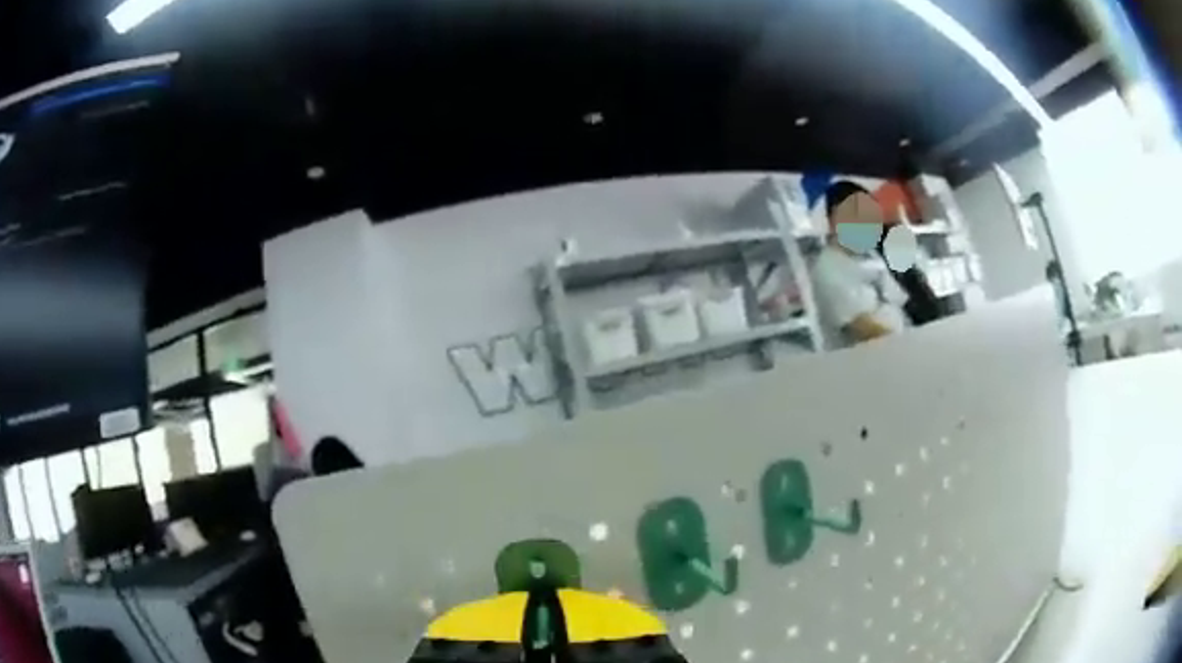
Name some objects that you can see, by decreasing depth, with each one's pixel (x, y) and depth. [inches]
white letter w sign: [500, 373]; 102.8 in
black computer monitor: [228, 504]; 98.0 in
metal shelf: [683, 254]; 92.1 in
metal shelf: [752, 336]; 88.0 in
white storage bin: [722, 314]; 87.6 in
white storage bin: [668, 320]; 82.9 in
white storage bin: [609, 336]; 82.6 in

